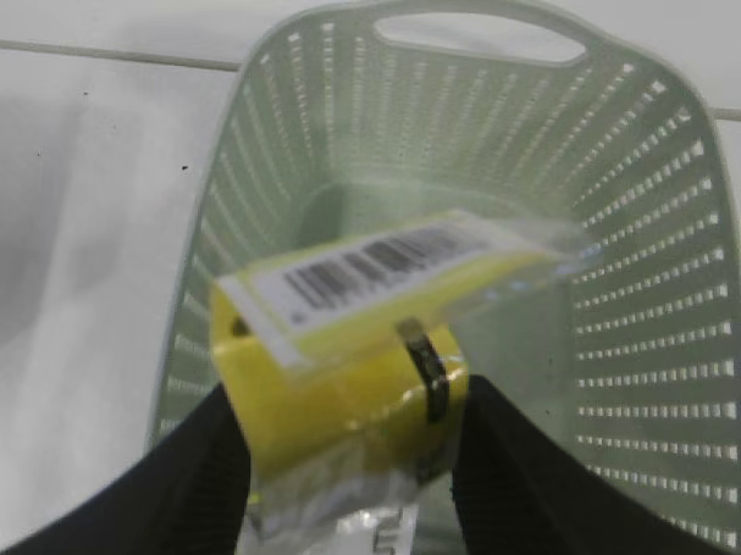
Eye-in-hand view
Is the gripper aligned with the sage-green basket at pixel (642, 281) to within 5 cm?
No
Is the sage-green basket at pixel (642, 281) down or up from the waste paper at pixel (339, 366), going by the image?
Up
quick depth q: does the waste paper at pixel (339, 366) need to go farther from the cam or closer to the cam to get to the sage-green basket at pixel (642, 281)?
Farther
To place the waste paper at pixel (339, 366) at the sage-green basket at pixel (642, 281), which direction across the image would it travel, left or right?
Right
